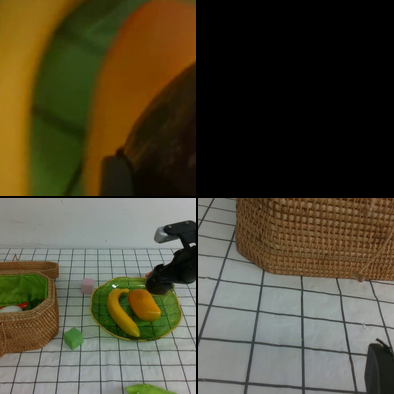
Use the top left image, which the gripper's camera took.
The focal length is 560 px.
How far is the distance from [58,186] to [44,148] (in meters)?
0.020

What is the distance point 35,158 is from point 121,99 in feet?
0.229

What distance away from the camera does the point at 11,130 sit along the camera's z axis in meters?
0.239

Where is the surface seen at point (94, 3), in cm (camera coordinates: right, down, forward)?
(-0.2, -5.1, 30.1)

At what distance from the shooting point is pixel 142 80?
228 millimetres

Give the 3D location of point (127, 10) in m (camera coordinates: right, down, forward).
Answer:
(0.016, -0.047, 0.301)

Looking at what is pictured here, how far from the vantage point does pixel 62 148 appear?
0.924ft

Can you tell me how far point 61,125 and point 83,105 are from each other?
0.050 ft

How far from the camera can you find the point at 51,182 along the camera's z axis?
0.277m

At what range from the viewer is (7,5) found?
0.841 ft

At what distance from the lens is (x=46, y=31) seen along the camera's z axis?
0.260 m

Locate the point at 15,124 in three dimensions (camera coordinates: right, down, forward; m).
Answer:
(-0.035, 0.012, 0.241)

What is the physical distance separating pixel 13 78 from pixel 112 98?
45mm

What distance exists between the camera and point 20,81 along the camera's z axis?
9.68 inches

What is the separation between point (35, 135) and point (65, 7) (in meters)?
0.067

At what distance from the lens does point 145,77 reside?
0.227m

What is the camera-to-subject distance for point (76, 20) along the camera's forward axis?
0.299m
